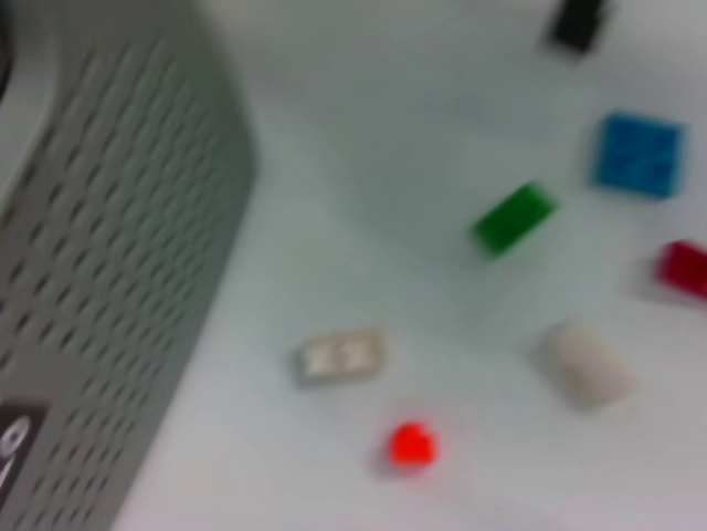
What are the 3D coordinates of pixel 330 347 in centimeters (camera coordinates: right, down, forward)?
(-0.6, 3.2, 27.0)

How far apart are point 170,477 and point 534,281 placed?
16.8 cm

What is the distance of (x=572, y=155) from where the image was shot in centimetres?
30.2

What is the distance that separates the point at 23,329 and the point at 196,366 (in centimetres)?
11.8

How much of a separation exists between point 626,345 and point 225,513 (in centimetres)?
17.2

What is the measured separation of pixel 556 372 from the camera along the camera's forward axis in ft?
0.887

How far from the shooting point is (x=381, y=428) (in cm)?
26.9

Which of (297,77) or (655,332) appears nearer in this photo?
(655,332)

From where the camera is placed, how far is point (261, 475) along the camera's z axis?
26.6 cm

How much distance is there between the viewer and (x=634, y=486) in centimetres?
25.5

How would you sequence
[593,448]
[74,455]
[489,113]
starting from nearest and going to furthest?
[74,455] < [593,448] < [489,113]

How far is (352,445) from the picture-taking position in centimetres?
26.7

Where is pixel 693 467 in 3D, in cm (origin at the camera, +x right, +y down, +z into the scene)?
(13.1, 7.5, 25.6)

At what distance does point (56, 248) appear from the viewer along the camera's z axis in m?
0.175

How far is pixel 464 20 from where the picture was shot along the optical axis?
33.0 cm

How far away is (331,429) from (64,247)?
0.134 meters

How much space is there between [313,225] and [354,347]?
63 mm

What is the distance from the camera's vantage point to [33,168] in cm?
16.0

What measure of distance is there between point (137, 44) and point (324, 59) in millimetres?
150

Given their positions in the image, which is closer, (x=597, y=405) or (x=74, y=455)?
(x=74, y=455)

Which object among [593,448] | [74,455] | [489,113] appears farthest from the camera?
[489,113]

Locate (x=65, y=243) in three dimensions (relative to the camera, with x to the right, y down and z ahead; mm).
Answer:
(-74, -7, 179)
